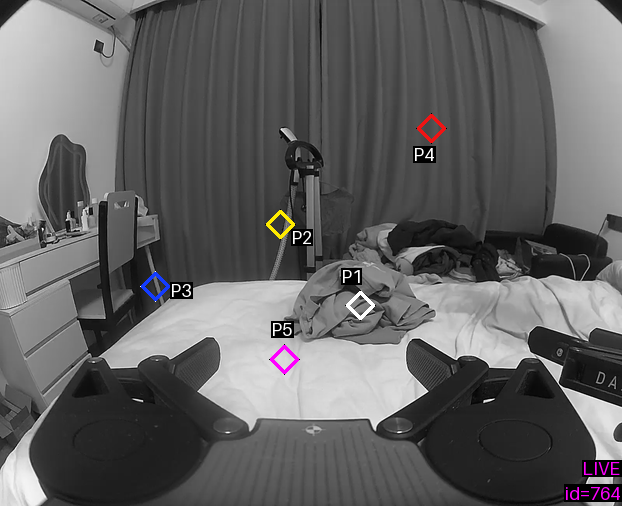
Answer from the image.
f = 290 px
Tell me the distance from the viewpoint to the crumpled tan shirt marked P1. The crumpled tan shirt marked P1 appears at a camera distance of 0.53 m.
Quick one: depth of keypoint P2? Along the camera's viewing axis, keypoint P2 is 1.65 m out.
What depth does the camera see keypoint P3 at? Keypoint P3 lies at roughly 1.70 m from the camera.
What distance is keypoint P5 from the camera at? Keypoint P5 sits 0.45 m from the camera.
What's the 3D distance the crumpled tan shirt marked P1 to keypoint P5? The vector from the crumpled tan shirt marked P1 to keypoint P5 has a length of 0.17 m.
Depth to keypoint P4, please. Keypoint P4 sits 1.48 m from the camera.
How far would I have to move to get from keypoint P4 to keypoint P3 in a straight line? Measured point to point, keypoint P4 and keypoint P3 are 2.01 m apart.
